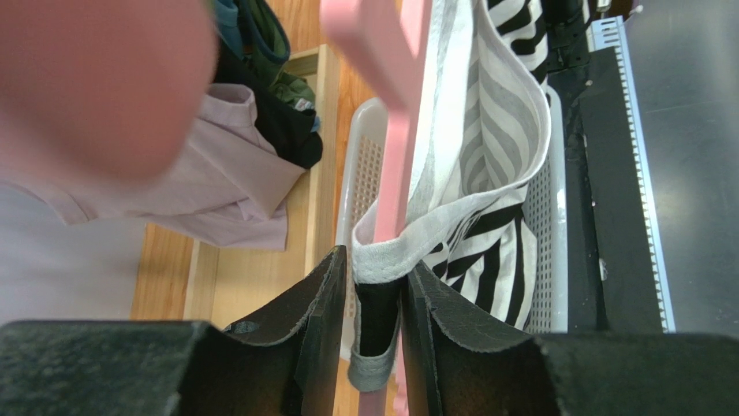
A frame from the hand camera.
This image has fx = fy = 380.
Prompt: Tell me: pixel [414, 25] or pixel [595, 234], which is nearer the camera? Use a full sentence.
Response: Of pixel [414, 25] and pixel [595, 234], the camera is closer to pixel [414, 25].

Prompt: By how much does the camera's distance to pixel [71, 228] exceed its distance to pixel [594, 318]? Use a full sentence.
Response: The front-to-back separation from pixel [594, 318] back to pixel [71, 228] is 18.3cm.

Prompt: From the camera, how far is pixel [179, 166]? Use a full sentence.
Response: Along the camera's viewing axis, pixel [179, 166] is 44.1cm out.

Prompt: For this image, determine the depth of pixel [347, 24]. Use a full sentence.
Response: The camera is separated from pixel [347, 24] by 8.2cm.

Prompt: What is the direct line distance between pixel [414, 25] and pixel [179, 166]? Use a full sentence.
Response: The 3D distance between pixel [414, 25] and pixel [179, 166] comes to 39.9cm.

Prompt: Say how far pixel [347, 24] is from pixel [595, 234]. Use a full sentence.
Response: A straight line from pixel [347, 24] to pixel [595, 234] would be 49.2cm long.

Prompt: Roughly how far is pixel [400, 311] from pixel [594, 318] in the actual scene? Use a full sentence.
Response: From pixel [400, 311] to pixel [594, 318] it is 42.3cm.

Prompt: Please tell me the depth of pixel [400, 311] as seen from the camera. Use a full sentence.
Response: Looking through the camera, pixel [400, 311] is about 13.1cm away.

